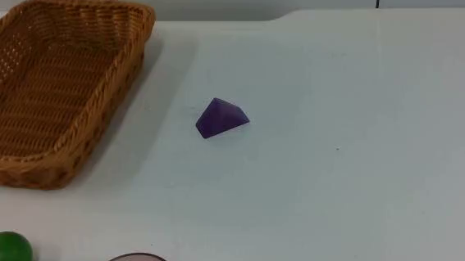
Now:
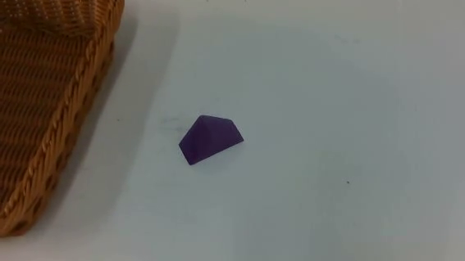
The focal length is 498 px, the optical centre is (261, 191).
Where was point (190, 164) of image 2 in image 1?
[204, 138]
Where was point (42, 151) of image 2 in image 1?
[85, 112]
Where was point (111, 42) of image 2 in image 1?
[143, 50]
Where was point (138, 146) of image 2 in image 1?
[161, 127]
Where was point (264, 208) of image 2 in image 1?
[266, 168]
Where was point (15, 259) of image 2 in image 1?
[54, 206]
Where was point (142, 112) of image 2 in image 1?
[165, 104]
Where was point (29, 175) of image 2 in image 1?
[75, 126]
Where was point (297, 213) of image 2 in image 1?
[294, 171]
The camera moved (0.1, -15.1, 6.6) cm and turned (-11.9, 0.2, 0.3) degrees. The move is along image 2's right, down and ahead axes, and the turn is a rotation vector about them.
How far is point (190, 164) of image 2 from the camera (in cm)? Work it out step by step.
Same point in image 1: (204, 138)
Lens distortion: small
Corrected for the turn = (204, 138) rotated by (11.9, -0.2, -0.3) degrees = (199, 30)
Parallax in y = 30 - 164 = -134 px
Pixels from centre = 30 - 191 = -161 px
Depth = (focal length * move down - pixels from centre * move ahead) / parallax = (498 * (-15.1) - (-161) * 6.6) / (-134) = (-7519.8 - (-1062.6)) / (-134) = -6457.2 / (-134) = 48.2 cm
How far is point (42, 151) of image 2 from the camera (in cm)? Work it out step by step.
Same point in image 1: (85, 112)
Lens distortion: small
Corrected for the turn = (85, 112) rotated by (11.9, -0.2, -0.3) degrees = (72, 2)
Parallax in y = 2 - 151 = -149 px
Pixels from centre = 2 - 191 = -189 px
Depth = (focal length * move down - pixels from centre * move ahead) / parallax = (498 * (-15.1) - (-189) * 6.6) / (-149) = (-7519.8 - (-1247.4)) / (-149) = -6272.4 / (-149) = 42.1 cm
